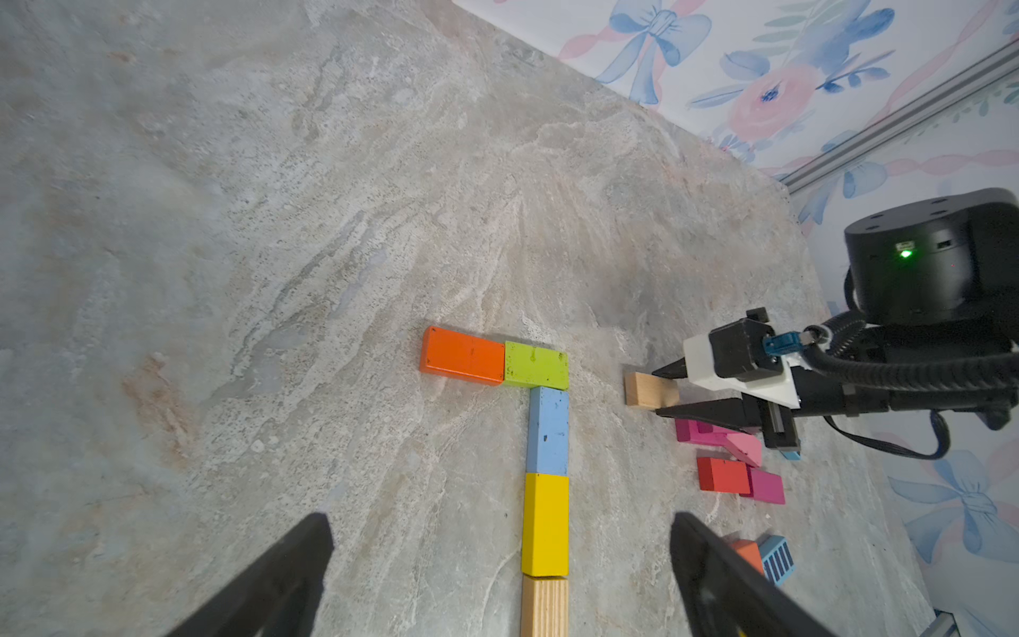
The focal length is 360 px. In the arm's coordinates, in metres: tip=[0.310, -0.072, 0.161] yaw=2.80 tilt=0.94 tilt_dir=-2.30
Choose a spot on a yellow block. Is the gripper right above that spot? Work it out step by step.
Yellow block: at (546, 492)
Going straight down, the gripper lands at: (387, 497)
Error right in the picture ≈ 0.109 m
Error up in the picture ≈ 0.001 m
Picture right, in the arm's axes = (cos(yaw), sin(yaw)) = (cos(2.80), sin(2.80)) = (-0.942, 0.335)
Picture up, in the arm's axes = (-sin(yaw), cos(yaw)) = (-0.335, -0.942)
Move = error right × picture right + error up × picture up = 0.109 × (-0.942, 0.335) + 0.001 × (-0.335, -0.942) = (-0.103, 0.036) m
Goal = tip + move = (0.310, -0.072) + (-0.103, 0.036) = (0.207, -0.036) m
Distance to move = √((-0.103)² + 0.036²) = 0.109 m
Lined up (within 0.02 m)? 0.109 ≥ 0.02, so no
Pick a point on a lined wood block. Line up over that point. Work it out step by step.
Lined wood block: at (546, 591)
Going straight down, the gripper lands at: (387, 497)
Error right in the picture ≈ 0.107 m
Error up in the picture ≈ -0.056 m
Picture right, in the arm's axes = (cos(yaw), sin(yaw)) = (cos(2.80), sin(2.80)) = (-0.942, 0.335)
Picture up, in the arm's axes = (-sin(yaw), cos(yaw)) = (-0.335, -0.942)
Move = error right × picture right + error up × picture up = 0.107 × (-0.942, 0.335) + (-0.056) × (-0.335, -0.942) = (-0.082, 0.089) m
Goal = tip + move = (0.310, -0.072) + (-0.082, 0.089) = (0.228, 0.017) m
Distance to move = √((-0.082)² + 0.089²) = 0.121 m
Lined up before moving (within 0.02 m)? 0.121 ≥ 0.02, so no
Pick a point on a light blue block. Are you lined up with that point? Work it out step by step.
Light blue block: at (550, 401)
Going straight down, the gripper lands at: (387, 497)
Error right in the picture ≈ 0.115 m
Error up in the picture ≈ 0.062 m
Picture right, in the arm's axes = (cos(yaw), sin(yaw)) = (cos(2.80), sin(2.80)) = (-0.942, 0.335)
Picture up, in the arm's axes = (-sin(yaw), cos(yaw)) = (-0.335, -0.942)
Move = error right × picture right + error up × picture up = 0.115 × (-0.942, 0.335) + 0.062 × (-0.335, -0.942) = (-0.129, -0.020) m
Goal = tip + move = (0.310, -0.072) + (-0.129, -0.020) = (0.181, -0.092) m
Distance to move = √((-0.129)² + (-0.020)²) = 0.131 m
Lined up (within 0.02 m)? 0.131 ≥ 0.02, so no
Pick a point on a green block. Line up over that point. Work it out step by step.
Green block: at (535, 366)
Going straight down, the gripper lands at: (387, 497)
Error right in the picture ≈ 0.103 m
Error up in the picture ≈ 0.087 m
Picture right, in the arm's axes = (cos(yaw), sin(yaw)) = (cos(2.80), sin(2.80)) = (-0.942, 0.335)
Picture up, in the arm's axes = (-sin(yaw), cos(yaw)) = (-0.335, -0.942)
Move = error right × picture right + error up × picture up = 0.103 × (-0.942, 0.335) + 0.087 × (-0.335, -0.942) = (-0.126, -0.047) m
Goal = tip + move = (0.310, -0.072) + (-0.126, -0.047) = (0.184, -0.119) m
Distance to move = √((-0.126)² + (-0.047)²) = 0.134 m
Lined up before moving (within 0.02 m)? 0.134 ≥ 0.02, so no
